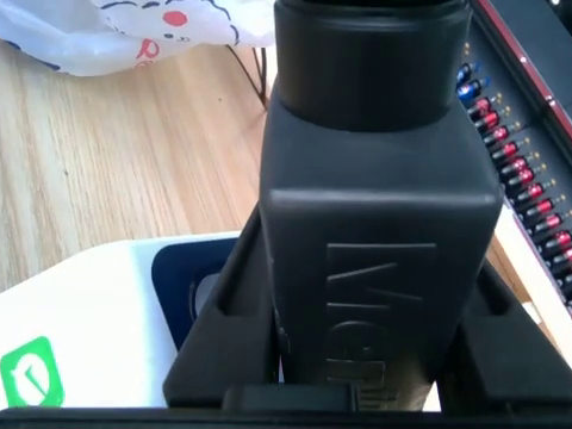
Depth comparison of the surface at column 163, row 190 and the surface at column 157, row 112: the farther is the surface at column 157, row 112.
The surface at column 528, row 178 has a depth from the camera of 161 centimetres.
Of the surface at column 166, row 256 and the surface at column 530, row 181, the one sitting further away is the surface at column 530, row 181.
